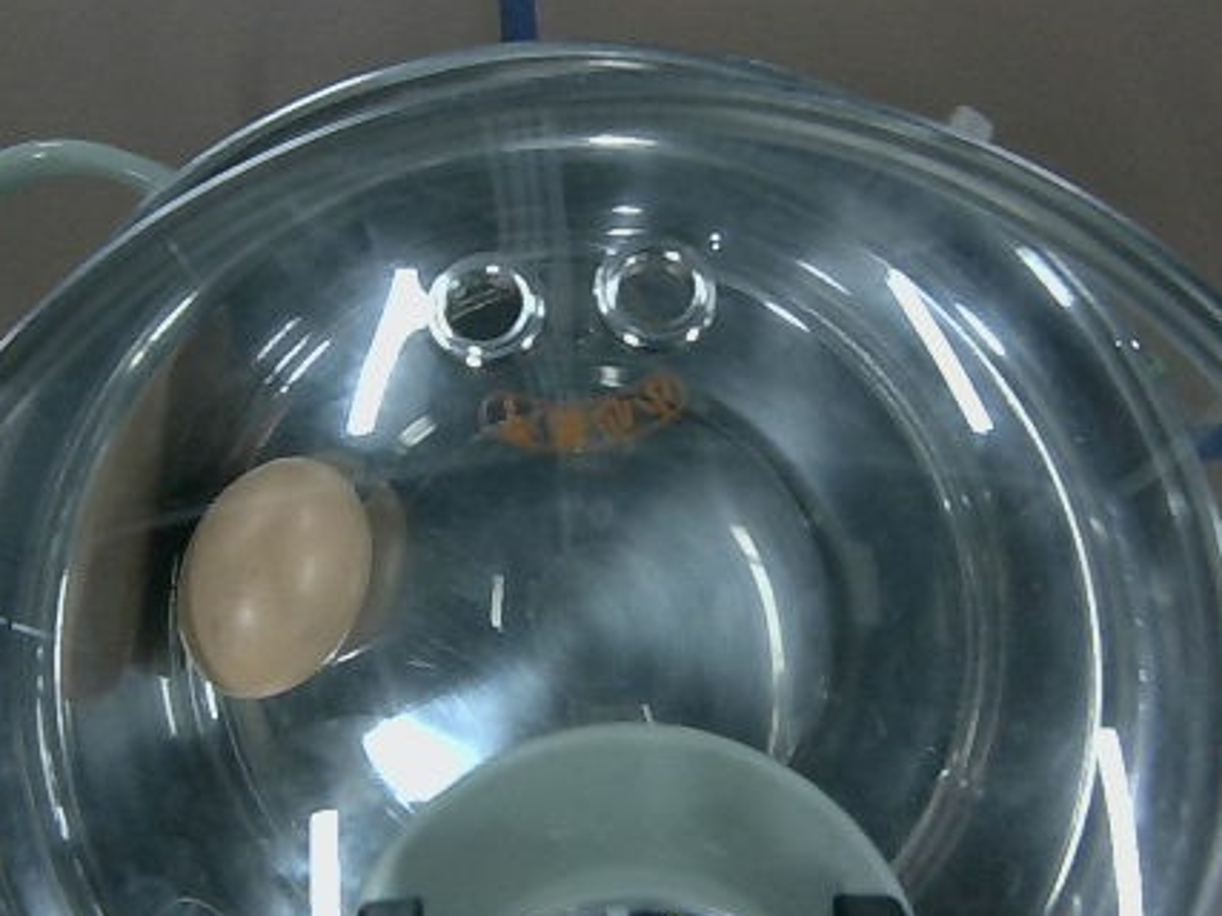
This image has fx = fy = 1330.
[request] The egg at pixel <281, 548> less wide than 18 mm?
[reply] no
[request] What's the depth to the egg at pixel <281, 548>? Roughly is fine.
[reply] roughly 258 mm
